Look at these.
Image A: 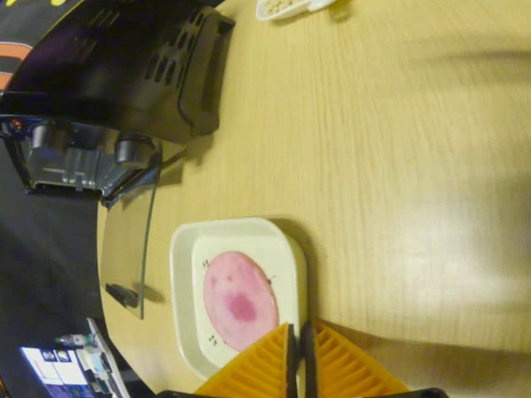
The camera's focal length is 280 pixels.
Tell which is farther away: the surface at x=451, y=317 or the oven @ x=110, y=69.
The oven @ x=110, y=69.

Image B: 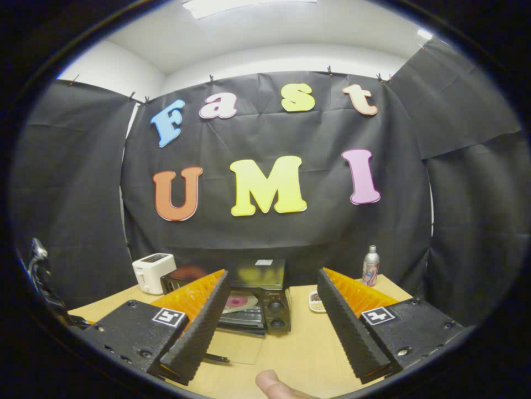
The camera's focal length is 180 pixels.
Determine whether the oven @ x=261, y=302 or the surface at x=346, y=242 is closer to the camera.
The oven @ x=261, y=302.

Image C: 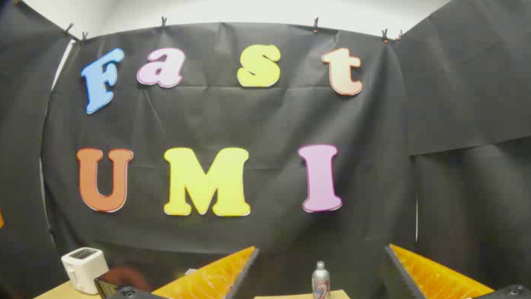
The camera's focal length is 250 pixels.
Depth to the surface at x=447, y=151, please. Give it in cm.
75.8 centimeters.

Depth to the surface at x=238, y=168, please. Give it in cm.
100.3 centimeters.

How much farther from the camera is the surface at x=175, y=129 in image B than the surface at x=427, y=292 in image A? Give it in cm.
80.2 centimeters.

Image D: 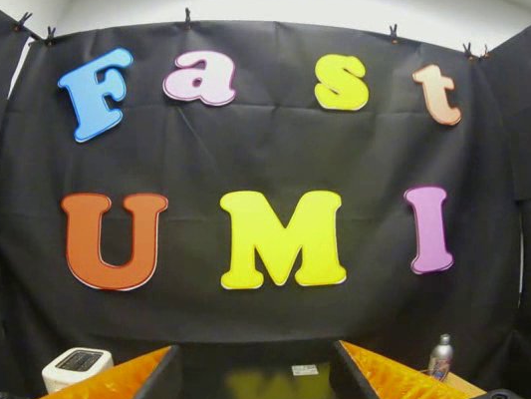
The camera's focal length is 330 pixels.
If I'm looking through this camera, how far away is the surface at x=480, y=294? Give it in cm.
89.6 centimeters.

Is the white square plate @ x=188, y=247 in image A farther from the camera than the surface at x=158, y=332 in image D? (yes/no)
No.

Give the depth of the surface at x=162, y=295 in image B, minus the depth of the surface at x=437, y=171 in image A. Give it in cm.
42.7 centimeters.

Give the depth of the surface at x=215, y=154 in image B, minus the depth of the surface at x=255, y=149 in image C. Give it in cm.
-14.8 centimeters.

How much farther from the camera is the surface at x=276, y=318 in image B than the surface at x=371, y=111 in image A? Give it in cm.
21.0 centimeters.

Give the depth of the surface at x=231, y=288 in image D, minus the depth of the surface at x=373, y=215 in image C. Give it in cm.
-17.0 centimeters.

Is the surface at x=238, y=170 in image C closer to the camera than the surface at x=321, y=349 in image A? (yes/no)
No.

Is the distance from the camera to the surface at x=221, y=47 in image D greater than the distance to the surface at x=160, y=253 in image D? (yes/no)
Yes.

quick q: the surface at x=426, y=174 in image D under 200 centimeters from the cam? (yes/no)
Yes.

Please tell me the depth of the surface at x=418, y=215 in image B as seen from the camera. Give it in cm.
73.7 centimeters.

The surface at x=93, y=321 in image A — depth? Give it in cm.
110.6 centimeters.

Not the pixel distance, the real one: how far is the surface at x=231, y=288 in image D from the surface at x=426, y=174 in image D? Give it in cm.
74.8 centimeters.

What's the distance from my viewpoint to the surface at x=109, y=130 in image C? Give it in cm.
95.2 centimeters.

